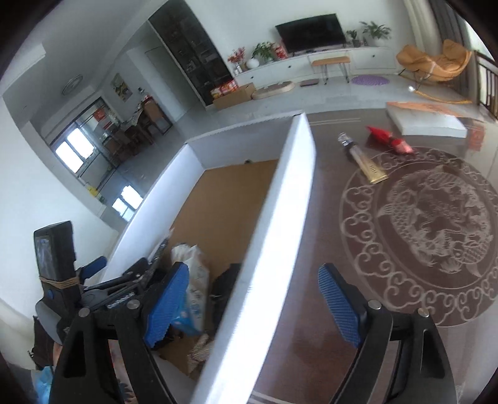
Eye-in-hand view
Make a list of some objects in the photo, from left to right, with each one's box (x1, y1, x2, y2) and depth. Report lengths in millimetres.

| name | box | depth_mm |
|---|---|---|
| white cardboard box | [101, 114, 316, 404] | 146 |
| white blue plastic package | [171, 244, 209, 336] | 196 |
| brown cardboard box | [213, 83, 256, 109] | 2394 |
| green potted plant | [252, 42, 274, 63] | 2038 |
| small wooden bench | [311, 56, 350, 85] | 1661 |
| gold cosmetic tube | [338, 133, 388, 184] | 272 |
| purple round mat | [351, 75, 390, 86] | 1592 |

